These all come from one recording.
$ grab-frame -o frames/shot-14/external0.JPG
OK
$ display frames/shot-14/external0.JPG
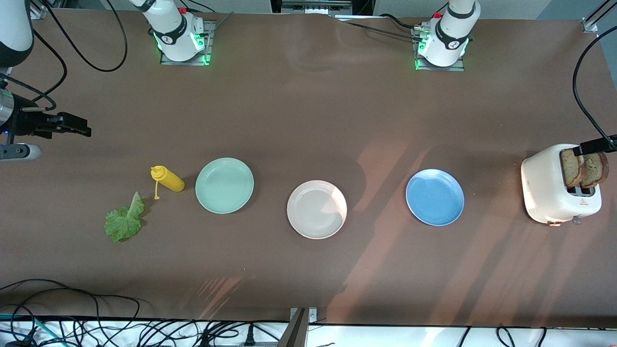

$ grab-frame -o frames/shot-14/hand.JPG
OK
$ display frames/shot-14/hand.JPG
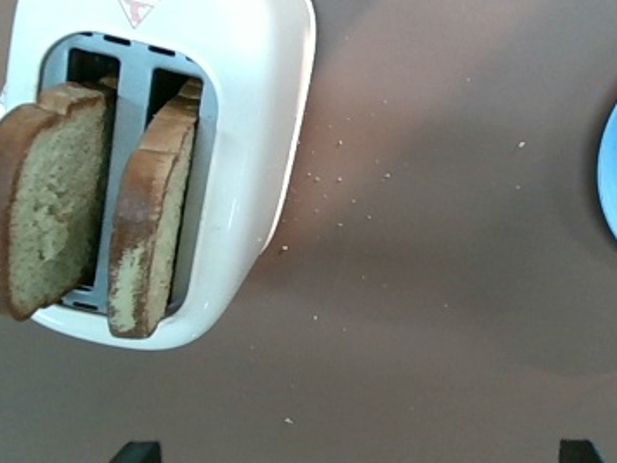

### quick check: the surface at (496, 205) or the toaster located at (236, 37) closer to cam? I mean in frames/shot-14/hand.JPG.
The toaster located at (236, 37)

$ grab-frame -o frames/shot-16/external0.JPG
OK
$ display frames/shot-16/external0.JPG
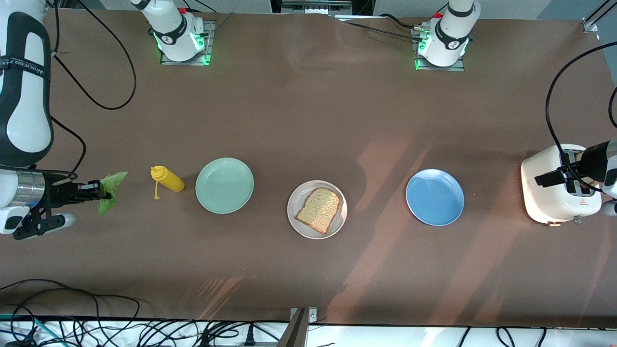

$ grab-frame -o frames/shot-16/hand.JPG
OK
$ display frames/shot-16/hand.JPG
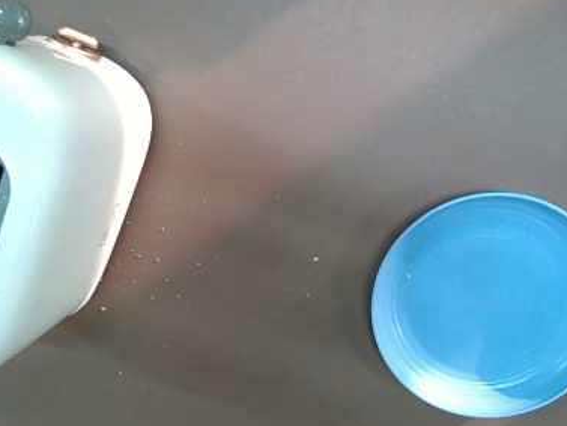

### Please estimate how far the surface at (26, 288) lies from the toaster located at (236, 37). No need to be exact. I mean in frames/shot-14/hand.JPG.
15 cm

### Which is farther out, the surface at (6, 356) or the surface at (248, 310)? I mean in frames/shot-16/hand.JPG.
The surface at (248, 310)

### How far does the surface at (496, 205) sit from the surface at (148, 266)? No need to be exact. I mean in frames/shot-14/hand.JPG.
29 cm

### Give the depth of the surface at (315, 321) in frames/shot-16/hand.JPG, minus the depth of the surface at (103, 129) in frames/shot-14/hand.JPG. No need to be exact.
16 cm

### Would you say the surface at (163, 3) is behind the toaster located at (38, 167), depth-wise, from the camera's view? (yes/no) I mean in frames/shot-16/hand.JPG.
Yes

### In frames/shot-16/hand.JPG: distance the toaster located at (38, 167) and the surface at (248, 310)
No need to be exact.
24 cm

